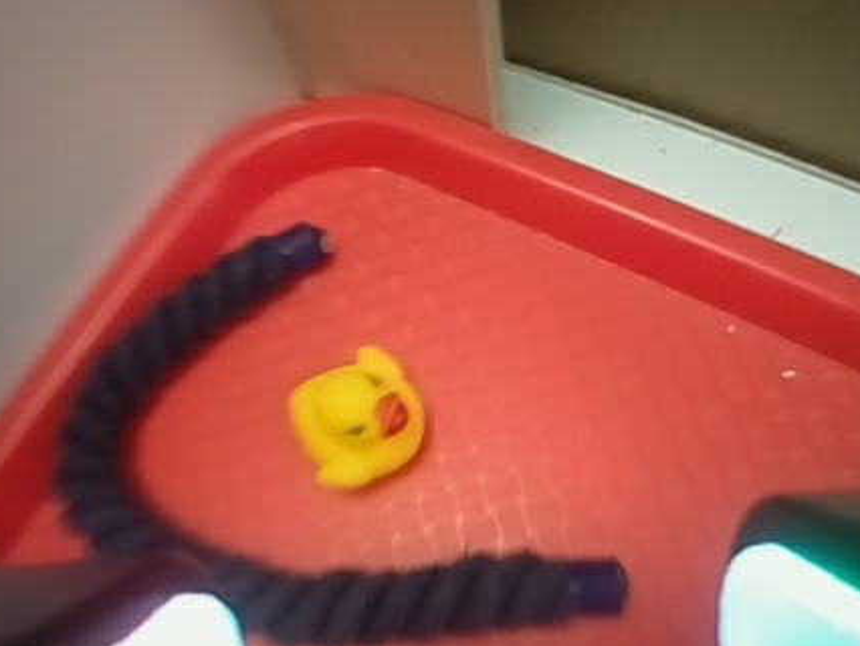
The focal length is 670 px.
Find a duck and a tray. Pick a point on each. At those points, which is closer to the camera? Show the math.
Duck: pixel (356, 414), depth ≈ 15.5 cm
Tray: pixel (634, 368), depth ≈ 17.9 cm
Compare the depths: 15.5 < 17.9
Answer: duck
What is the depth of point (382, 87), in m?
0.202
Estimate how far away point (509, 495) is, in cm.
16.9
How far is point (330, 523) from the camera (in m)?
0.171
